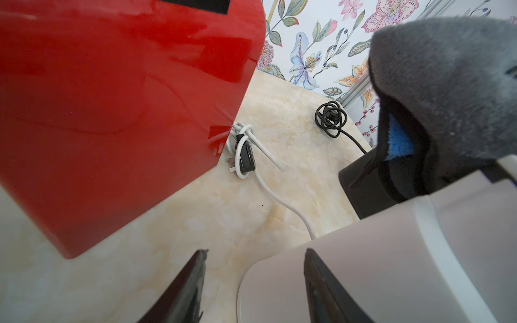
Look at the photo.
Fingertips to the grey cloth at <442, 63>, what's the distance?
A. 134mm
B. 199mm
A.
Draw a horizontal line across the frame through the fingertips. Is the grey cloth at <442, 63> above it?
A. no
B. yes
B.
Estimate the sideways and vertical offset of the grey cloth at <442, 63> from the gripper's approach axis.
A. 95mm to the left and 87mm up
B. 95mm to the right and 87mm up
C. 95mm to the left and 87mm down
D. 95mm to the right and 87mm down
B.
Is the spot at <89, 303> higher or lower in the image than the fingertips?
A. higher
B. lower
B.
